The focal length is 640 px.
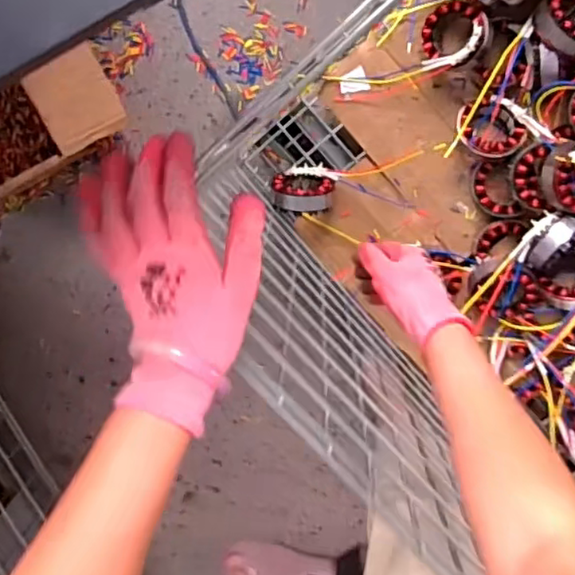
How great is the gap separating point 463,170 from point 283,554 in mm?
788

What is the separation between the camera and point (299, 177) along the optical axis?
869 millimetres

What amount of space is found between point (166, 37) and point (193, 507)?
825 millimetres

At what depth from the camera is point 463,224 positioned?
2.927 feet

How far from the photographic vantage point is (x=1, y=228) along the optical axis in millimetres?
1084

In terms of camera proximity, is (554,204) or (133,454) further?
(554,204)

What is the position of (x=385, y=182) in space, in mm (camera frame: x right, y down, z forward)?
(137, -148, 873)

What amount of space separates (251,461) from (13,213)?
59.9cm

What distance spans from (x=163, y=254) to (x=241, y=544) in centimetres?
96.7

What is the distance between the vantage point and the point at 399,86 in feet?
2.747

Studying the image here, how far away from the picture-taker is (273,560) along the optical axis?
1241mm

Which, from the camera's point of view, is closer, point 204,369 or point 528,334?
point 204,369

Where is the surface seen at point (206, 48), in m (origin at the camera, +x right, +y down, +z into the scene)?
(-0.128, -0.377, 0.958)

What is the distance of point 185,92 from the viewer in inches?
38.85

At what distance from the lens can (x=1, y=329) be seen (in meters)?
1.149

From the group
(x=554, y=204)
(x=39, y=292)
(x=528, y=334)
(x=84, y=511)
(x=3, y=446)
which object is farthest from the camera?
(x=39, y=292)

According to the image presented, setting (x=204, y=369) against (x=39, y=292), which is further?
(x=39, y=292)

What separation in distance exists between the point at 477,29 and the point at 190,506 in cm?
94.4

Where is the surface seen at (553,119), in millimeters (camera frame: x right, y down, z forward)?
(359, -228, 828)

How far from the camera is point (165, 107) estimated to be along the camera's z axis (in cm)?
99.8

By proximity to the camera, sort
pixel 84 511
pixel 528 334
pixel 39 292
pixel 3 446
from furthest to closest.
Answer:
pixel 39 292 → pixel 3 446 → pixel 528 334 → pixel 84 511

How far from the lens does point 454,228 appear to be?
2.951 ft

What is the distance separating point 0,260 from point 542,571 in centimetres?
99.5
